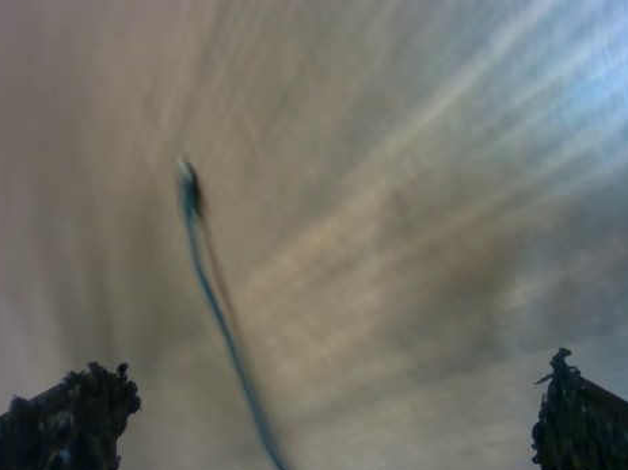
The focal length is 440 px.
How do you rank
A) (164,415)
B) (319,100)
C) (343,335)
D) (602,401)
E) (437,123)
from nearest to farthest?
(602,401) → (437,123) → (319,100) → (343,335) → (164,415)

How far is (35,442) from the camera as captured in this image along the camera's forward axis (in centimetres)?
7.0

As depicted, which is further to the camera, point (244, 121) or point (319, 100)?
point (244, 121)

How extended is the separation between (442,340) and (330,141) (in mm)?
91

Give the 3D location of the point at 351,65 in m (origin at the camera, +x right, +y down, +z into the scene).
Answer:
(0.015, -0.064, 0.166)

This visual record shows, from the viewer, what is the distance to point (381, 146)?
0.544 feet

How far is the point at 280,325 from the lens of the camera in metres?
0.230

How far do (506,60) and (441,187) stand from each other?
46 millimetres

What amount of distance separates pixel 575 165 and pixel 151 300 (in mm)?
276

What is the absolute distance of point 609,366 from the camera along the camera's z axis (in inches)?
5.18

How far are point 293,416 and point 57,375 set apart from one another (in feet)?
1.255

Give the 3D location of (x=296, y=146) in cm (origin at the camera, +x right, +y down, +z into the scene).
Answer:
(-0.7, -3.9, 19.3)

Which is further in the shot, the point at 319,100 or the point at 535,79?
the point at 319,100

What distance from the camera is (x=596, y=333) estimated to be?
132 millimetres

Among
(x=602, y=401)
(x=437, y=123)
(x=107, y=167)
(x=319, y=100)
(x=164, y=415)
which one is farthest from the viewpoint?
(x=164, y=415)

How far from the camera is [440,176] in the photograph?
15.3cm

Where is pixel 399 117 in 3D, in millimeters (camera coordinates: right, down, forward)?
(31, -43, 158)

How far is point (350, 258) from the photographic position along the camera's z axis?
18.8 cm

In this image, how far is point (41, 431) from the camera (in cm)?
7.1

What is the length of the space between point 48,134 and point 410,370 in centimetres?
33.8

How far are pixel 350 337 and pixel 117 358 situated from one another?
262 mm

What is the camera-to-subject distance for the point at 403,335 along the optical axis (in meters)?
0.180
